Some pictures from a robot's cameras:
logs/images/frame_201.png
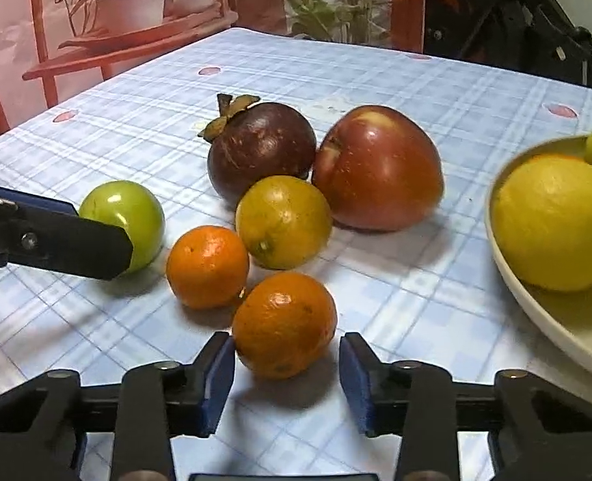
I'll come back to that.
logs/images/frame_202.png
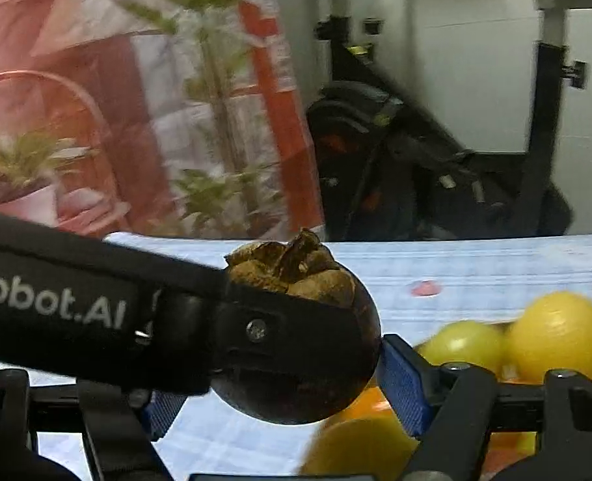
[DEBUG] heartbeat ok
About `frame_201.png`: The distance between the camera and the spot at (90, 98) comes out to 0.479 m.
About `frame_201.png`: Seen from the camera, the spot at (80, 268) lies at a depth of 0.150 m.
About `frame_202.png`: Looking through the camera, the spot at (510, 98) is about 1.139 m away.
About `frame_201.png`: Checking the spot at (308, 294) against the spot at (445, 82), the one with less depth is the spot at (308, 294).
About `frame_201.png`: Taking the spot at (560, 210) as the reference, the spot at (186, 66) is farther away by 0.369 m.
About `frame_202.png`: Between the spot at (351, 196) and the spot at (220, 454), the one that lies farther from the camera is the spot at (351, 196).
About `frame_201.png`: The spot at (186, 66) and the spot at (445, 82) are 0.293 m apart.
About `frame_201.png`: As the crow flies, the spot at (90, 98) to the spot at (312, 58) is 0.244 m.
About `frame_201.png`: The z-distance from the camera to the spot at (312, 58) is 0.491 m.
